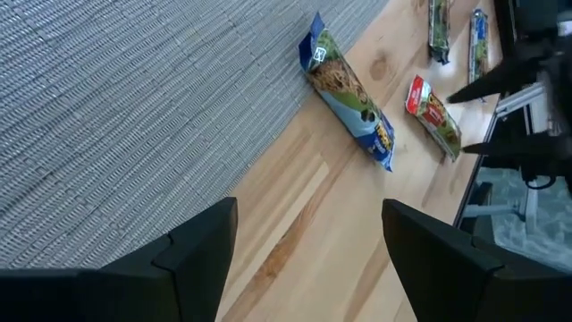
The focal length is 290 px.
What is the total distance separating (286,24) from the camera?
0.18 metres

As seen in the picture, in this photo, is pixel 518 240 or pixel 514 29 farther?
pixel 518 240

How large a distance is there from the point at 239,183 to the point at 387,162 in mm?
138

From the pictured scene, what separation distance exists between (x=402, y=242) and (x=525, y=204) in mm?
1241

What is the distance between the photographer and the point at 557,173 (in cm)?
62.8

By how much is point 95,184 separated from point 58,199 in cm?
1.3

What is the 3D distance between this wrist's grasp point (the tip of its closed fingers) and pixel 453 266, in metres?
0.05

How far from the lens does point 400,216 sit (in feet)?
0.30

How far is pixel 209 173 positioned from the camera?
0.491 ft

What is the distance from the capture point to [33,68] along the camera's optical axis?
10.2cm

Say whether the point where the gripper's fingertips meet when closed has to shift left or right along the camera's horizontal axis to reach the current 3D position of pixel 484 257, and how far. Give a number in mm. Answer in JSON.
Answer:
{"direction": "right", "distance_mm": 33}

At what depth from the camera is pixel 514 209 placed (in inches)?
41.62

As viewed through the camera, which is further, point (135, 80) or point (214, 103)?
point (214, 103)

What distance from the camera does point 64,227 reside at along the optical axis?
0.359ft

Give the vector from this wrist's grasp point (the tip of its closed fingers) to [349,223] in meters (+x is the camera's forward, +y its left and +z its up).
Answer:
(0.122, -0.039, -0.029)

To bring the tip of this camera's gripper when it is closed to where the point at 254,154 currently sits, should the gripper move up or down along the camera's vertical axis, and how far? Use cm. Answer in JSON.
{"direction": "up", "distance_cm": 2.4}

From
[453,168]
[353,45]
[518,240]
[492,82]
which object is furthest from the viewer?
[518,240]

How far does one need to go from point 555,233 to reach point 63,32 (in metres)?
2.39

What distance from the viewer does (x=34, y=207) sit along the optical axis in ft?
0.34

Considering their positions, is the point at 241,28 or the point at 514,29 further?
the point at 514,29

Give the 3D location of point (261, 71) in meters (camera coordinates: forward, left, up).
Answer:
(0.170, 0.016, 0.054)

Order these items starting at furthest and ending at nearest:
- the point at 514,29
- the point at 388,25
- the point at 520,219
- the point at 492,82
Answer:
the point at 520,219 > the point at 514,29 > the point at 492,82 > the point at 388,25

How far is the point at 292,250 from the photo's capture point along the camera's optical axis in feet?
0.63

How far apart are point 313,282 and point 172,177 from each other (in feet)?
0.41

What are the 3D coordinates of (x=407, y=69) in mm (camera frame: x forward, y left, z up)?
(290, -120, 95)

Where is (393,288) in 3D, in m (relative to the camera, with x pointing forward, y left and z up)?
(0.281, -0.103, -0.122)

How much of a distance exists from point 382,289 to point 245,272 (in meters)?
0.16
